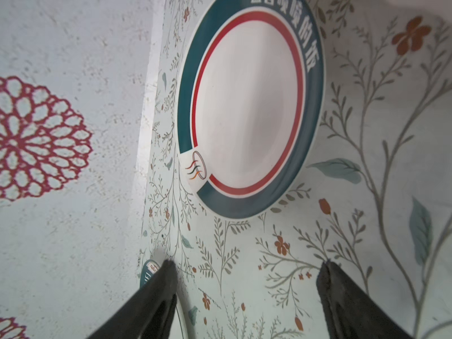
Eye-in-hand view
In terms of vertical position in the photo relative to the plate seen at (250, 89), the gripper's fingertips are further down.
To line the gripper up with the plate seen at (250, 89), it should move 0.1 in to the left and 2.7 in up.
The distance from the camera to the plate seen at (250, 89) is 6.8 in.
